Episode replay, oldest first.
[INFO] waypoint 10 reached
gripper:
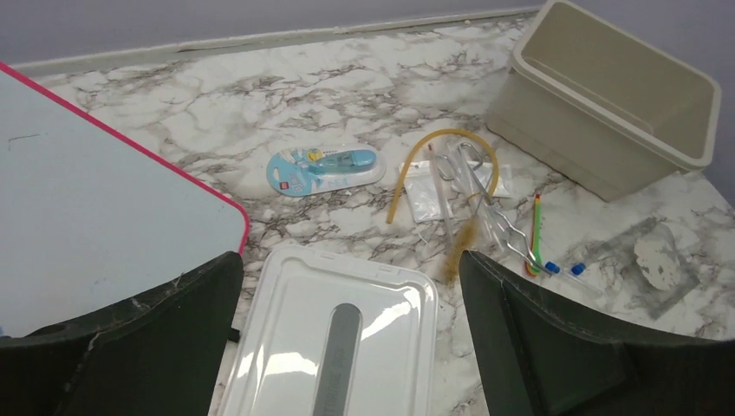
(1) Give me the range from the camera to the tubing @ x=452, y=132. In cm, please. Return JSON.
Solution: {"result_cm": 61.1}
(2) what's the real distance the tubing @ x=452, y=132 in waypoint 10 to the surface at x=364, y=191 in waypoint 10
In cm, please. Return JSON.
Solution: {"result_cm": 19.3}
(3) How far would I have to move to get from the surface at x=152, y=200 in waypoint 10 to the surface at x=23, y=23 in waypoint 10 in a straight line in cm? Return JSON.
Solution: {"result_cm": 38.7}
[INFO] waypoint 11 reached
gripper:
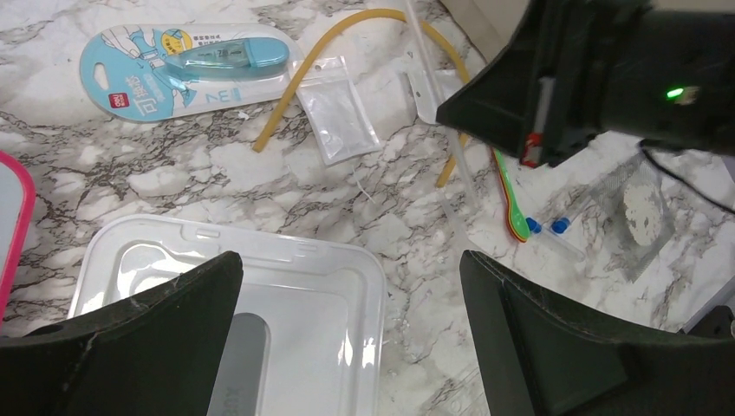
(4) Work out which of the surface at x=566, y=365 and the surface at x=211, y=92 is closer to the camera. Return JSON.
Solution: {"result": "surface at x=566, y=365"}
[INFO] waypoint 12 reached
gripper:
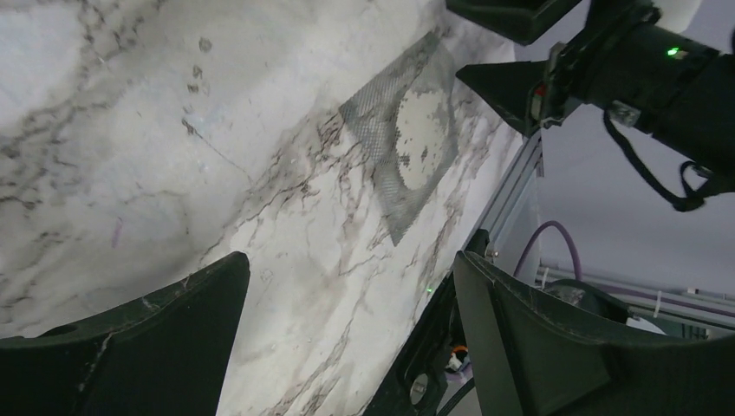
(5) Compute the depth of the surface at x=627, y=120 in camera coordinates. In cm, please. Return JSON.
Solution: {"result_cm": 23.8}
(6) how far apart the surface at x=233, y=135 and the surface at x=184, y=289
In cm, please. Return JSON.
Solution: {"result_cm": 9.4}
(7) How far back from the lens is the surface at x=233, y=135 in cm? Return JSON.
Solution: {"result_cm": 17.4}
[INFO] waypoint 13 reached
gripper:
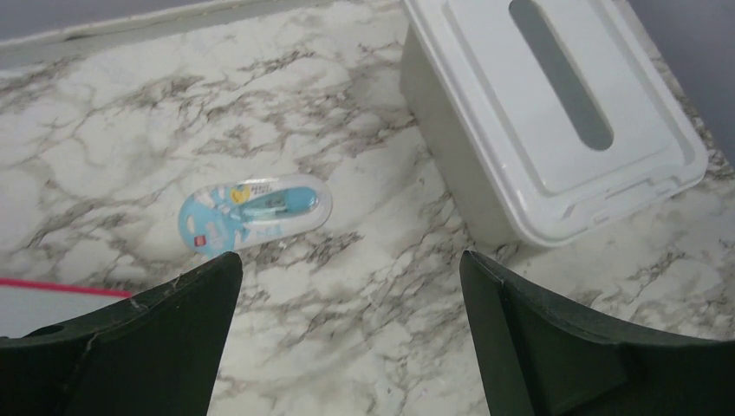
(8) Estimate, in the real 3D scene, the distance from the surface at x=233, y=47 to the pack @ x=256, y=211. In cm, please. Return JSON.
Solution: {"result_cm": 22.8}
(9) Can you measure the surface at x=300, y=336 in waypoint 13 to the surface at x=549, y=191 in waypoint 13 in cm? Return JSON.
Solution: {"result_cm": 28.4}
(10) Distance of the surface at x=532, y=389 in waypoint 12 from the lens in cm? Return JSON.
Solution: {"result_cm": 8.1}
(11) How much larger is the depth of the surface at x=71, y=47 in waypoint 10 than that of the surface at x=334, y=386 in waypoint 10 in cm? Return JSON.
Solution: {"result_cm": 15.6}
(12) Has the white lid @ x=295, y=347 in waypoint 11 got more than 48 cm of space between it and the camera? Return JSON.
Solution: {"result": false}
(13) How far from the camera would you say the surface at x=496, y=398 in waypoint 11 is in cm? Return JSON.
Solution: {"result_cm": 11.2}
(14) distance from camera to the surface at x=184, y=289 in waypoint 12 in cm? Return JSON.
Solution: {"result_cm": 10.0}
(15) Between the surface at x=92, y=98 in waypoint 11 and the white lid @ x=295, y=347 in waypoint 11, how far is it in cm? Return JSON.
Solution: {"result_cm": 23.6}
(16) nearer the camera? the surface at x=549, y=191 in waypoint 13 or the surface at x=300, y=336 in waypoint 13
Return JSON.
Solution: {"result": "surface at x=549, y=191 in waypoint 13"}
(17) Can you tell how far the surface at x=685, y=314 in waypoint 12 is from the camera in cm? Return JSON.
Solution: {"result_cm": 56.7}
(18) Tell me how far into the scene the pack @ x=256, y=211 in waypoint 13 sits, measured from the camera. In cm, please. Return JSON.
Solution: {"result_cm": 41.1}
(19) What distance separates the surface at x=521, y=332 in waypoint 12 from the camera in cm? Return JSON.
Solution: {"result_cm": 8.6}
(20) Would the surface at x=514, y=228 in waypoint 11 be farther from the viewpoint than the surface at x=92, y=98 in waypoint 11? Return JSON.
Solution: {"result": true}
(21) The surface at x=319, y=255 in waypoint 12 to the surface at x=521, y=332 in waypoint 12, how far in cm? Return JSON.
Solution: {"result_cm": 15.9}
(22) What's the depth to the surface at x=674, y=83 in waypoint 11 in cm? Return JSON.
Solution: {"result_cm": 15.2}
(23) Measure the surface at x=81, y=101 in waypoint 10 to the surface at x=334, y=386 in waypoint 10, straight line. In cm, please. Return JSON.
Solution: {"result_cm": 51.1}
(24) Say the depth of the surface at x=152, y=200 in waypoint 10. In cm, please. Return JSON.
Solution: {"result_cm": 35.3}
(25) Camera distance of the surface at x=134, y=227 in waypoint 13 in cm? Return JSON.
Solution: {"result_cm": 40.4}
